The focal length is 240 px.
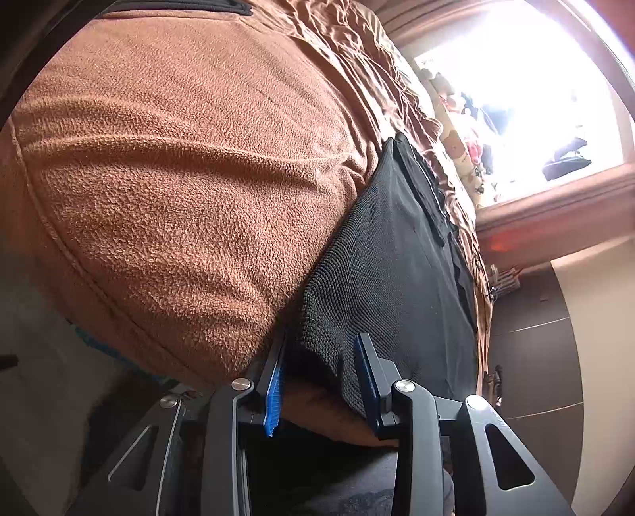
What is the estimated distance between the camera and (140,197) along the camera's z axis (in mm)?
68

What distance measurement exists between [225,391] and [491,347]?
206.9 centimetres

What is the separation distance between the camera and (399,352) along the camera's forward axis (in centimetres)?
18.7

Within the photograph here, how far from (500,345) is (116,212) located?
83.63 inches

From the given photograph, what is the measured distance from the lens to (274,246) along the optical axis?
11.9 centimetres

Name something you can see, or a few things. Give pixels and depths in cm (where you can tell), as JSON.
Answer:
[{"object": "bright window", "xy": [536, 79]}, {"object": "brown fleece blanket", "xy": [179, 178], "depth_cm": 8.4}]

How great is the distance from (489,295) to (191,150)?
41.32 inches

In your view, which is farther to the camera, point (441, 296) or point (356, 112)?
point (441, 296)

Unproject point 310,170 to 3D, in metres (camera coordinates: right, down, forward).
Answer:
(-0.006, -0.072, 0.156)

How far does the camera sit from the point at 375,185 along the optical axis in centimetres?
21.9

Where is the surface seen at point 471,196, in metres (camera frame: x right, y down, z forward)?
(1.175, -0.615, 1.544)

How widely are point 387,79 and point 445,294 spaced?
2.077 feet

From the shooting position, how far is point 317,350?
104 millimetres

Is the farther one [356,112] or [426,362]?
[356,112]

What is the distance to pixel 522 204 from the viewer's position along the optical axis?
50.39 inches

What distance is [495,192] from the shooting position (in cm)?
153.9

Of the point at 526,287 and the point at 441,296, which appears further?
the point at 526,287

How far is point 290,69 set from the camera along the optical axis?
0.609 ft
